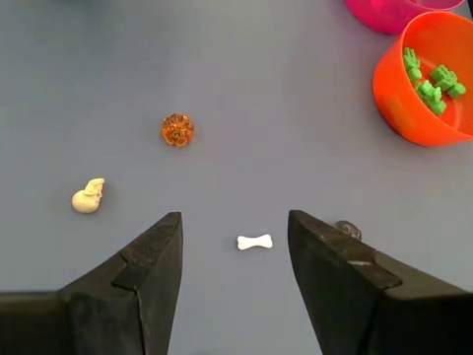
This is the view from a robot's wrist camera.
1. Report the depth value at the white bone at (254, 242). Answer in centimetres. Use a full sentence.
Seen from the camera, the white bone at (254, 242) lies at a depth of 22.2 cm.
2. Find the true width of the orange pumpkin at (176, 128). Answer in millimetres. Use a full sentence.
The orange pumpkin at (176, 128) has a width of 23 mm.
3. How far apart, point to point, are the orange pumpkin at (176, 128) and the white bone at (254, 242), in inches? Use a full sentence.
Measured in 3D, the distance from the orange pumpkin at (176, 128) to the white bone at (254, 242) is 3.8 in.
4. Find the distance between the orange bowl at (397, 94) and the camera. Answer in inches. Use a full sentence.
The orange bowl at (397, 94) lies at roughly 10.1 in from the camera.
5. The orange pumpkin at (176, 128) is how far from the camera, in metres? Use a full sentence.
The distance from the camera to the orange pumpkin at (176, 128) is 0.228 m.
